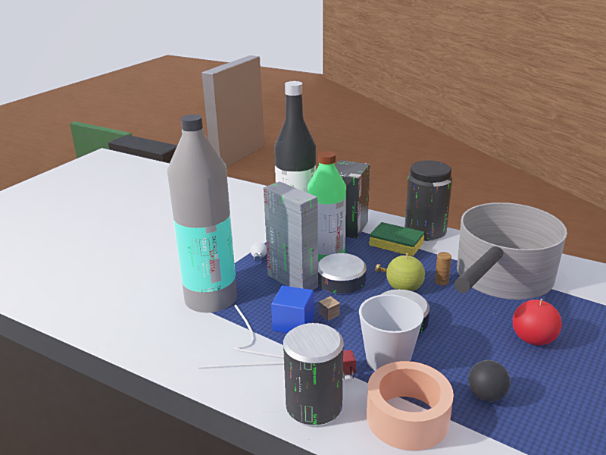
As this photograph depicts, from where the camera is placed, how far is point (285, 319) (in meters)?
0.915

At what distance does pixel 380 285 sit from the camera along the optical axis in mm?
1037

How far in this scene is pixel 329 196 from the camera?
1.045 m

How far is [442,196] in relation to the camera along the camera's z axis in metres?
1.125

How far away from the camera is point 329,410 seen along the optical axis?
29.67 inches

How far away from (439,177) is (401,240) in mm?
134

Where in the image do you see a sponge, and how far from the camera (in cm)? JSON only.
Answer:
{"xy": [396, 239], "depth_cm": 112.5}

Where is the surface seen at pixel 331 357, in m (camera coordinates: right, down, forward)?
(0.034, 0.154, 0.716)

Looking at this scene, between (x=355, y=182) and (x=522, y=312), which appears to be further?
(x=355, y=182)

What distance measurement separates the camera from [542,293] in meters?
1.001

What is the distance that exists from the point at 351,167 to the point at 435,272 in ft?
0.889

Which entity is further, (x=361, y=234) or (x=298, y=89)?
(x=361, y=234)

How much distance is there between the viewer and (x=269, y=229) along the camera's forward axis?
101.8cm

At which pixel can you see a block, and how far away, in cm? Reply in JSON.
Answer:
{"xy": [292, 309], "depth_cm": 90.1}

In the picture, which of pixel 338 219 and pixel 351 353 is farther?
pixel 338 219

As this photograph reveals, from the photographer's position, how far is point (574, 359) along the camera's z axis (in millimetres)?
862

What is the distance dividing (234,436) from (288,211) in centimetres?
57.4

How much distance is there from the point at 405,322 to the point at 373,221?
410 mm

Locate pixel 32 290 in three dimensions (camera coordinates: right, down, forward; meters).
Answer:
(-0.467, 0.109, 1.044)
